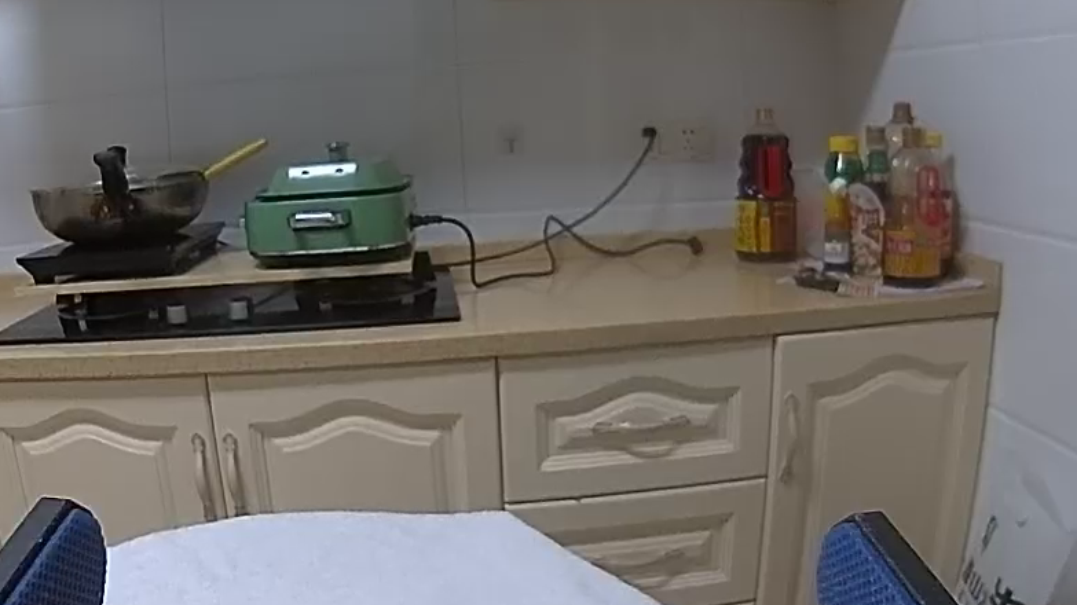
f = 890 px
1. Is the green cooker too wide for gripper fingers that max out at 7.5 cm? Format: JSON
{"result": true}
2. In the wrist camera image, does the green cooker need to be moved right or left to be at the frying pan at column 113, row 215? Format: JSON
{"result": "left"}
